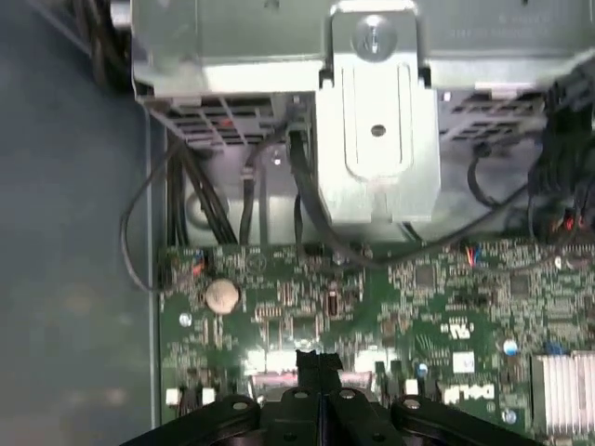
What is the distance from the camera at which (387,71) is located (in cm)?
14.5

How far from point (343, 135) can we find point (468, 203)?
136mm

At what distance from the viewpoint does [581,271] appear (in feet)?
0.740

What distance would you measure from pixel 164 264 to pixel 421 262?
0.520 ft

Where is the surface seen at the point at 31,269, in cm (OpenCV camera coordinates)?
(-9.2, 1.5, 12.5)

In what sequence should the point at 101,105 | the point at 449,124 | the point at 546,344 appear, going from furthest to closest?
1. the point at 546,344
2. the point at 449,124
3. the point at 101,105

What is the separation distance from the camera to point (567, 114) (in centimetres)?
15.7

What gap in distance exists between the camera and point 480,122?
0.197 m

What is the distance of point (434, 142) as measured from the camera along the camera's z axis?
0.474 feet

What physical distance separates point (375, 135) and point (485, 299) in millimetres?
137

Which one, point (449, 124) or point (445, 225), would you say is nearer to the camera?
point (449, 124)

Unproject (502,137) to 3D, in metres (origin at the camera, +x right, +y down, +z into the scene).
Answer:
(0.128, -0.056, 0.227)

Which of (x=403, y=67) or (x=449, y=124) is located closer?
(x=403, y=67)

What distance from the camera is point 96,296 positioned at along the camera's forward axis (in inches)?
6.45

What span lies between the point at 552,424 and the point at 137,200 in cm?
27.4

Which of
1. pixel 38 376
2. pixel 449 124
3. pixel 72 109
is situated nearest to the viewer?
pixel 38 376

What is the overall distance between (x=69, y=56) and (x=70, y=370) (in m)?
0.127

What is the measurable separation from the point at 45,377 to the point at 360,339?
0.161 meters

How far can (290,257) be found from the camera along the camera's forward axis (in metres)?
0.227

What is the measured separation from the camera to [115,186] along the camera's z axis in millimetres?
183

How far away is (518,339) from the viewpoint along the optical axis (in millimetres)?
225

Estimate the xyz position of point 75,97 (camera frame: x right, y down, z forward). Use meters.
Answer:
(-0.093, -0.055, 0.153)
